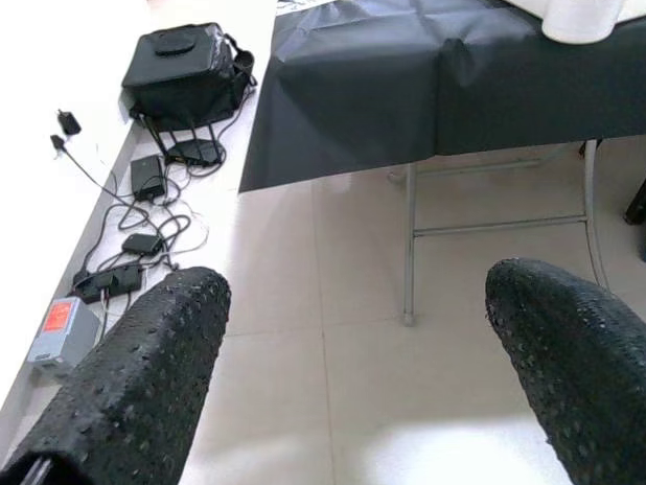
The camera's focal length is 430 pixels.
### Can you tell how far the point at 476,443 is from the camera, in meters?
~0.793 meters

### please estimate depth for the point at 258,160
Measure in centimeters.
~41.3 centimeters

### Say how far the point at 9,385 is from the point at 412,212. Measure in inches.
~37.9 inches

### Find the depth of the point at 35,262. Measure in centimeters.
~104.7 centimeters

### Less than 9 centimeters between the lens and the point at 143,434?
yep

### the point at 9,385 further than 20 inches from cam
yep

